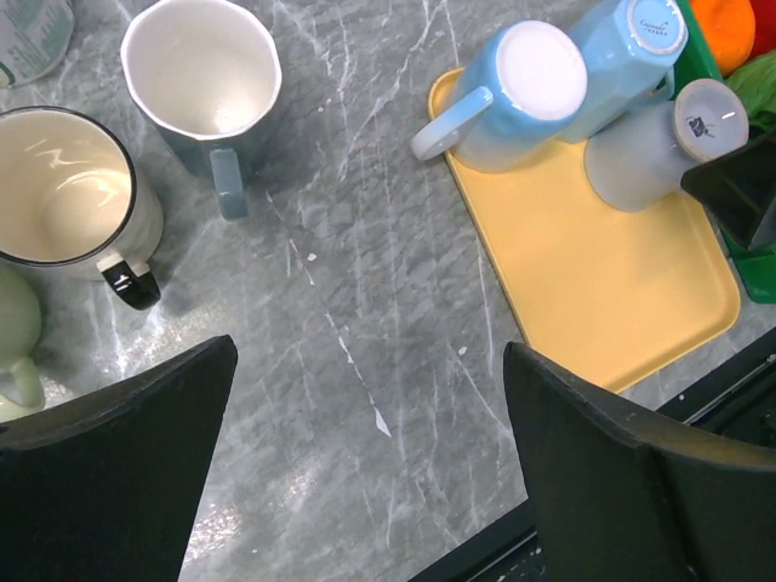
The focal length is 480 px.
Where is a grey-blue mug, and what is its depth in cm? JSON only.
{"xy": [200, 63], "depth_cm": 27.7}
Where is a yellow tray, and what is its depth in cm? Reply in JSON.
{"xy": [615, 291], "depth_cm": 42.4}
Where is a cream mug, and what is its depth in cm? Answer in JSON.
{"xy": [79, 209], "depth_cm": 32.7}
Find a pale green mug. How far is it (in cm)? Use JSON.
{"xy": [20, 308], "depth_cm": 28.8}
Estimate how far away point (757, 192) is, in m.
0.276
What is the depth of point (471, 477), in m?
0.379
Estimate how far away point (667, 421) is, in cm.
8.6
